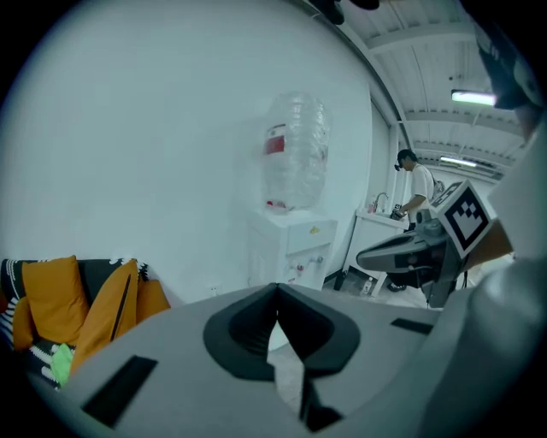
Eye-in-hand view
**Question:** Determine whether the dispenser located at (x=291, y=243) is positioned farther from the camera than point (x=335, y=108).
**Answer:** No.

**Question:** Which is closer to the camera if you compare point (x=377, y=221) and point (x=198, y=189)? Tell me briefly.
**Answer:** Looking at point (x=377, y=221) and point (x=198, y=189), the camera sits closer to point (x=198, y=189).

**Question:** In this picture, how far from the camera is point (x=272, y=202)? Tell me briefly.
**Answer:** The estimated depth of point (x=272, y=202) from the camera is 50.4 centimeters.

**Question:** How far is point (x=379, y=275) from me, looking through this camera? Tell me briefly.
**Answer:** Along the camera's viewing axis, point (x=379, y=275) is 100.2 centimeters out.

**Question:** point (x=307, y=268) further than 30 centimeters from cam
**Answer:** Yes.

**Question:** How far is point (x=181, y=127) from where the picture was taken? Tell me briefly.
**Answer:** The distance from the camera to point (x=181, y=127) is 38.1 centimeters.

**Question:** What's the straight distance from the dispenser located at (x=291, y=243) over to point (x=335, y=108)? Tell me briefly.
**Answer:** Going straight from the dispenser located at (x=291, y=243) to point (x=335, y=108) covers 104.2 centimeters.

